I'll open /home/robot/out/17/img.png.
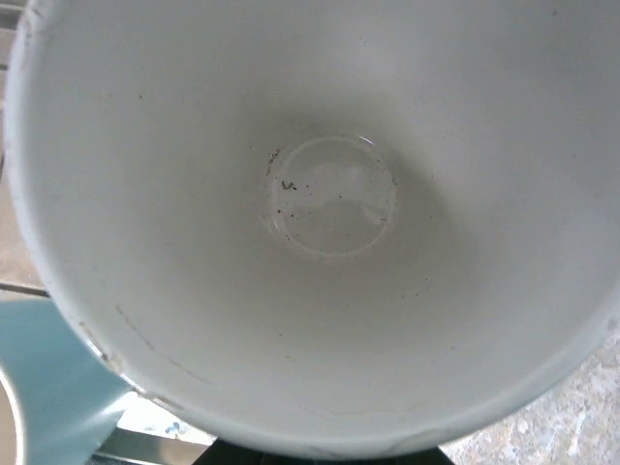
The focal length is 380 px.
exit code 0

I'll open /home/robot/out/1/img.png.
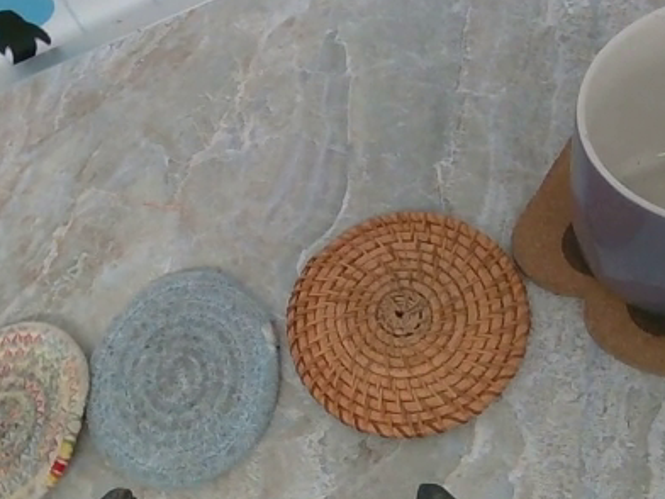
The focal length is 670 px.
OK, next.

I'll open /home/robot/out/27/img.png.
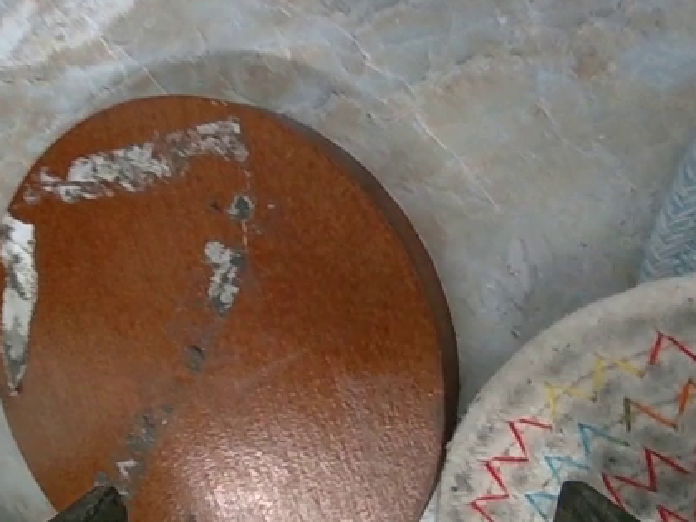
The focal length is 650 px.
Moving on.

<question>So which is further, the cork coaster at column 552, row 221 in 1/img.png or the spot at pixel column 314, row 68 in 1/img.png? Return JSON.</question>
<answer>{"value": "spot at pixel column 314, row 68 in 1/img.png"}</answer>
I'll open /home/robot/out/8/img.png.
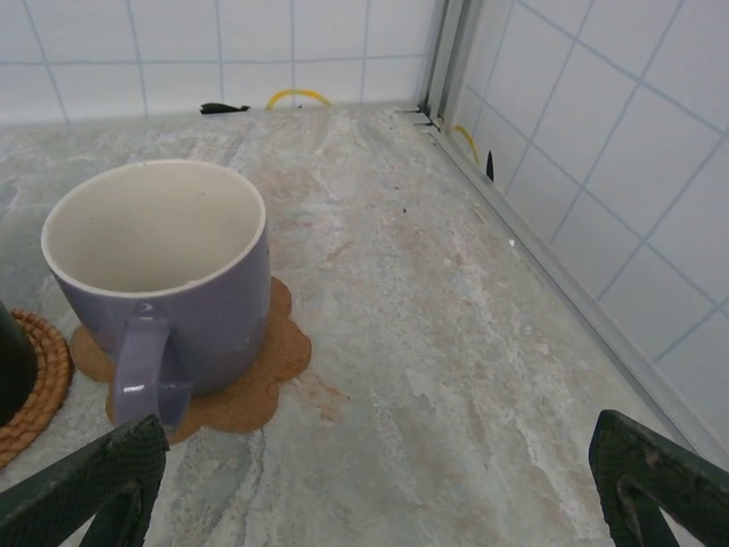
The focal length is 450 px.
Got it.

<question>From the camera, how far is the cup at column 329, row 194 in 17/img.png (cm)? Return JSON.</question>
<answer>{"value_cm": 14.7}</answer>
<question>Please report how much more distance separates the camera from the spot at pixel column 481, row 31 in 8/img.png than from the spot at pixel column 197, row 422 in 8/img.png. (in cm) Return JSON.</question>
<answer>{"value_cm": 23.9}</answer>
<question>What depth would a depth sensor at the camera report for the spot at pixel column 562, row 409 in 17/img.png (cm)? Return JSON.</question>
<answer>{"value_cm": 20.9}</answer>
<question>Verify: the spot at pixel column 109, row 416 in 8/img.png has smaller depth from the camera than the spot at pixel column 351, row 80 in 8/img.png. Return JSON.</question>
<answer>{"value": true}</answer>
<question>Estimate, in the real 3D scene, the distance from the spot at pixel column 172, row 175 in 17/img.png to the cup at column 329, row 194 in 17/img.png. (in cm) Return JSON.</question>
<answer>{"value_cm": 7.7}</answer>
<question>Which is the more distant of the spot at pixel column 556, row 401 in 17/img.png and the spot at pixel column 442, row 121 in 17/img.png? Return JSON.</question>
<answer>{"value": "spot at pixel column 556, row 401 in 17/img.png"}</answer>
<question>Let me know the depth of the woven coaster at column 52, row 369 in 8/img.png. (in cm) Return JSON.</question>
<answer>{"value_cm": 22.5}</answer>
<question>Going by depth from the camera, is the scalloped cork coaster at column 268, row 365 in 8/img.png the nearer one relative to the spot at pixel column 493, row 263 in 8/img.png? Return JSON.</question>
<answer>{"value": true}</answer>
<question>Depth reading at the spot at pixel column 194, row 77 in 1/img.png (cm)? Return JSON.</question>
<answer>{"value_cm": 41.3}</answer>
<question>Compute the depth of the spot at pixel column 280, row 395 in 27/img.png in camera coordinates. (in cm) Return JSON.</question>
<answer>{"value_cm": 12.2}</answer>
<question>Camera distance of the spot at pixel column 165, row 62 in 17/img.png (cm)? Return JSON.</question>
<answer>{"value_cm": 6.9}</answer>
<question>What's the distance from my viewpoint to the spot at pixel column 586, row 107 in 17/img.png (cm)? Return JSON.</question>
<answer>{"value_cm": 6.6}</answer>
